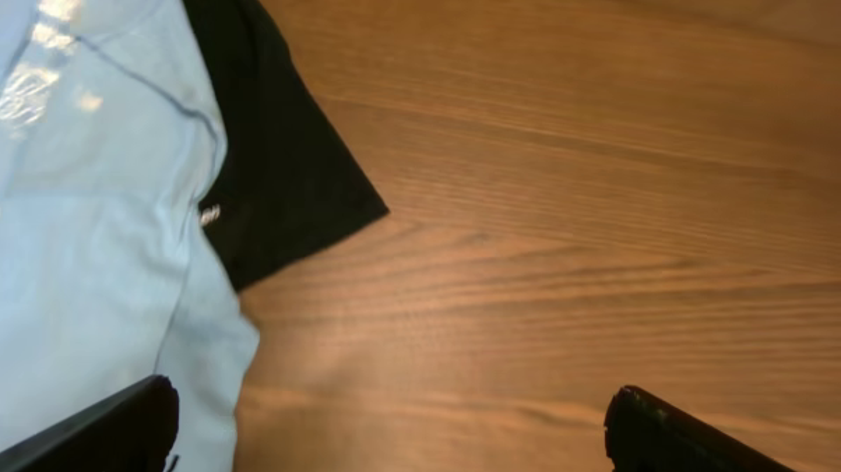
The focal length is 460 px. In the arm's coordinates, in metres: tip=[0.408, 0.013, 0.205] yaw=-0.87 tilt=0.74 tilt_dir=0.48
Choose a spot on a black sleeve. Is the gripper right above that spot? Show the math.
Black sleeve: pixel (289, 165)
Spot straight below the gripper: (326, 375)
Gap right in the picture ≈ -0.033 m
Gap up in the picture ≈ 0.141 m
Picture right, in the arm's axes = (cos(yaw), sin(yaw)) = (cos(-0.87), sin(-0.87)) = (0.645, -0.764)
Picture up, in the arm's axes = (-sin(yaw), cos(yaw)) = (0.764, 0.645)
Move = gap right × picture right + gap up × picture up = -0.033 × (0.645, -0.764) + 0.141 × (0.764, 0.645) = (0.086, 0.116) m
Target = tip + move = (0.408, 0.013) + (0.086, 0.116) = (0.494, 0.129) m
Length of the move = √(0.086² + 0.116²) = 0.144 m
Lined up (within 0.02 m)? 0.144 ≥ 0.02, so no
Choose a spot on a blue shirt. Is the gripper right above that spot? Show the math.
Blue shirt: pixel (60, 198)
Spot straight below the gripper: (326, 375)
Gap right in the picture ≈ -0.154 m
Gap up in the picture ≈ 0.093 m
Picture right, in the arm's axes = (cos(yaw), sin(yaw)) = (cos(-0.87), sin(-0.87)) = (0.645, -0.764)
Picture up, in the arm's axes = (-sin(yaw), cos(yaw)) = (0.764, 0.645)
Move = gap right × picture right + gap up × picture up = -0.154 × (0.645, -0.764) + 0.093 × (0.764, 0.645) = (-0.028, 0.178) m
Target = tip + move = (0.408, 0.013) + (-0.028, 0.178) = (0.380, 0.191) m
Length of the move = √((-0.028)² + 0.178²) = 0.180 m
Lined up (within 0.02 m)? 0.180 ≥ 0.02, so no
